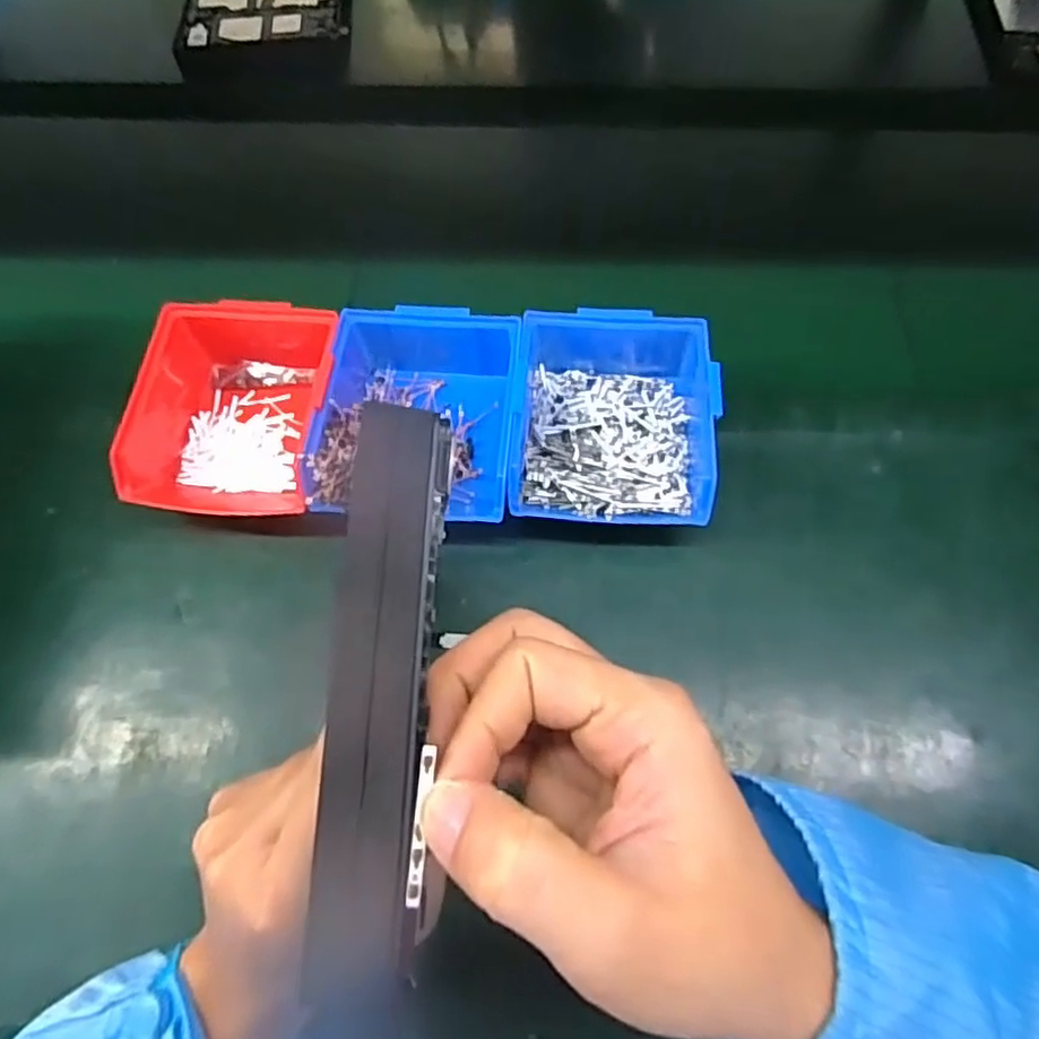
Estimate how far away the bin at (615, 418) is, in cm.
47.7
